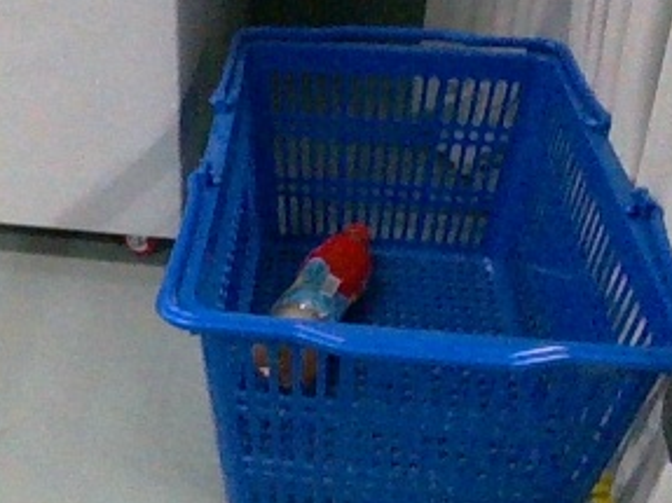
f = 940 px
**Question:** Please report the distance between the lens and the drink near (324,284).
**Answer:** I'd say 88.8 cm.

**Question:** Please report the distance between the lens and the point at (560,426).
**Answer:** I'd say 64.9 cm.

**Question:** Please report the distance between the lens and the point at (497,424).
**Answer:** I'd say 65.7 cm.

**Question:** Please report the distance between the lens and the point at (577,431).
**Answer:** I'd say 64.7 cm.

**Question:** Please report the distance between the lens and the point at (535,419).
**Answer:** I'd say 64.9 cm.

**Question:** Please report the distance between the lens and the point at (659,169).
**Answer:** I'd say 68.1 cm.

